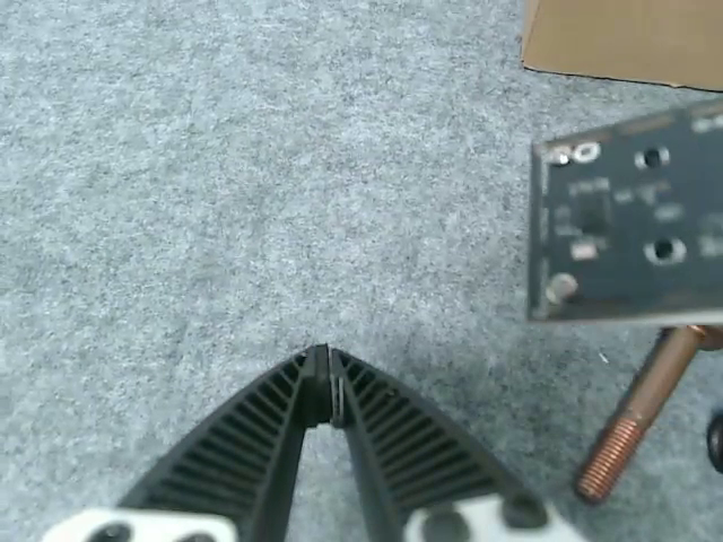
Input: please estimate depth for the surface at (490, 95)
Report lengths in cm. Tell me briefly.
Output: Somewhere near 23.2 cm.
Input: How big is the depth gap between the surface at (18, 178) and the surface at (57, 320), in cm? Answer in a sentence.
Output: The surface at (18, 178) is 3.1 cm farther back.
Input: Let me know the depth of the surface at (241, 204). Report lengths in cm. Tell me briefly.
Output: 20.9 cm.
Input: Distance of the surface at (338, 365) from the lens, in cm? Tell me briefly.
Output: 12.0 cm.
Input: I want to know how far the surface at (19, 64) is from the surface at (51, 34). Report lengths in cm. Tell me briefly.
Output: Around 2.4 cm.
